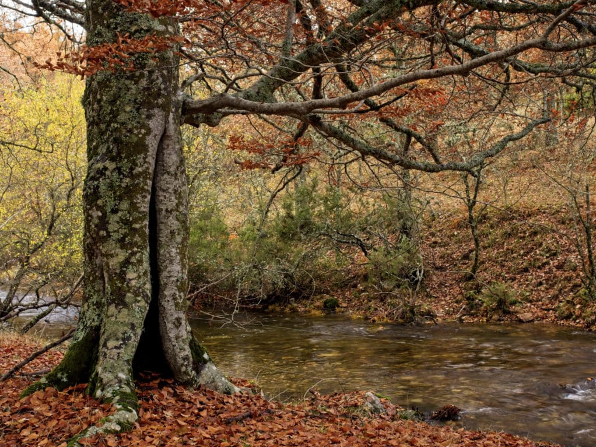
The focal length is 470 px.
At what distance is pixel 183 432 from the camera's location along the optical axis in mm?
3712

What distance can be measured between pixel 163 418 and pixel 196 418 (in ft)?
0.90

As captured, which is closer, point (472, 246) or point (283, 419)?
point (283, 419)

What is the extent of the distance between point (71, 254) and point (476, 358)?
10.2m

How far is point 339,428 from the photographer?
4.65m

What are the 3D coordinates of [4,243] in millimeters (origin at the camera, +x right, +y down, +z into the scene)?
(-7950, 537, 12859)

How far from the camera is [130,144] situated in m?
4.47

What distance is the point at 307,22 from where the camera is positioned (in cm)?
621

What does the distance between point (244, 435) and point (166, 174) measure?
99.0 inches

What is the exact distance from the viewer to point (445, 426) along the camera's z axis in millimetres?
5858

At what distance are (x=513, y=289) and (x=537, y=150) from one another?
599cm

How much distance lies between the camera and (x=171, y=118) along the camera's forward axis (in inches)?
188

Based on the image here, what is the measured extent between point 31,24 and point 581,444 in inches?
383

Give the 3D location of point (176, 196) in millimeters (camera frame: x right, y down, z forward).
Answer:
(-1208, -274, 4742)

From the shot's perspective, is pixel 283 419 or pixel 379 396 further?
pixel 379 396

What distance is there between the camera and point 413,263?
13.1m

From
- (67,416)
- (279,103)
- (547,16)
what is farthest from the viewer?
(547,16)

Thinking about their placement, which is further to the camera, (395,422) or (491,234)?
(491,234)

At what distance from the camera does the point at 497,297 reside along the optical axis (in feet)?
41.3

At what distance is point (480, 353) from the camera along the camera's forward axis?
9.47 meters

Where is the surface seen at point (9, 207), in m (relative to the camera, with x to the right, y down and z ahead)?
(-7.75, -0.44, 12.77)

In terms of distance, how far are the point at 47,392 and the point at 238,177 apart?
13213 millimetres

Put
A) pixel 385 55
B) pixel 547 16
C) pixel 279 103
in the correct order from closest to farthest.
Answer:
pixel 279 103, pixel 547 16, pixel 385 55
